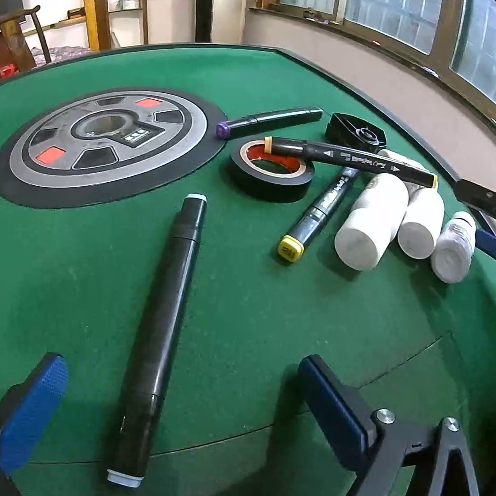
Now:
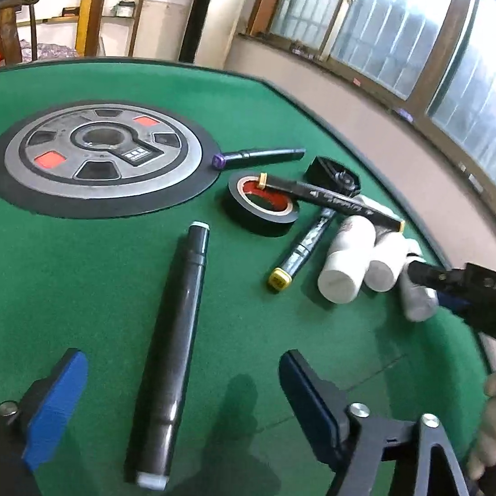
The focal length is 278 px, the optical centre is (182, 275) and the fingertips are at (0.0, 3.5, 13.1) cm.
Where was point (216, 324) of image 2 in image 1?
[217, 304]
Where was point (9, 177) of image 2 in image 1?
[12, 178]
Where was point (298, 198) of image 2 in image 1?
[312, 159]
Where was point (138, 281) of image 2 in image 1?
[133, 263]
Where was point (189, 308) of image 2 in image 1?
[175, 289]
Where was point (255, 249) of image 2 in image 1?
[266, 218]
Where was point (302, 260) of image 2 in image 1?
[318, 225]
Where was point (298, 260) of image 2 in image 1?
[312, 225]
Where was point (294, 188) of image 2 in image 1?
[304, 148]
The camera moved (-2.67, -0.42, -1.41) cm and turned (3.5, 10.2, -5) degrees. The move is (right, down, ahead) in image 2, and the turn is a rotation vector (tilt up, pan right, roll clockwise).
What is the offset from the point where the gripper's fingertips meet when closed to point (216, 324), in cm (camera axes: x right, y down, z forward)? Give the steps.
Same point in image 1: (217, 304)
Lens distortion: small
Without the rotation = (217, 304) rotated by (-3.5, -10.2, 5) degrees = (164, 322)
Parallax in x = 164 - 216 = -52 px
Pixels from centre = 164 - 182 = -18 px
Depth = (focal length * move right - pixels from centre * move ahead) / parallax = (278 * (-2.67) - (-18) * (-1.41)) / (-52) = (-742.26 - 25.38) / (-52) = -767.64 / (-52) = 14.8 cm
Right of the camera = (x - centre x) * depth / focal length = (216 - 182) * 14.8 / 278 = 1.8 cm
Down from the camera = (y - centre y) * depth / focal length = (324 - 275) * 14.8 / 278 = 2.6 cm
From the fingertips = (right, down, depth) - fingertips = (1.8, 2.6, 14.8) - (0.0, 3.5, 13.1) = (1.8, -0.9, 1.7) cm
Would closing now pinch that exact spot? no
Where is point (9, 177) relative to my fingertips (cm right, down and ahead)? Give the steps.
Same point in image 1: (12, 178)
Lens distortion: noticeable, but triangulation still works here
Without the rotation = (12, 178) rotated by (-3.5, -10.2, 5) degrees = (-50, 167)
Parallax in x = -50 - 9 = -59 px
Pixels from centre = -50 - 182 = -232 px
Depth = (focal length * move right - pixels from centre * move ahead) / parallax = (278 * (-2.67) - (-232) * (-1.41)) / (-59) = (-742.26 - 327.12) / (-59) = -1069.38 / (-59) = 18.1 cm
Right of the camera: about -13.9 cm
Down from the camera: about -7.8 cm
From the fingertips = (right, down, depth) - fingertips = (-13.9, -7.8, 18.1) - (0.0, 3.5, 13.1) = (-13.9, -11.3, 5.0) cm
Would closing now pinch that exact spot? no
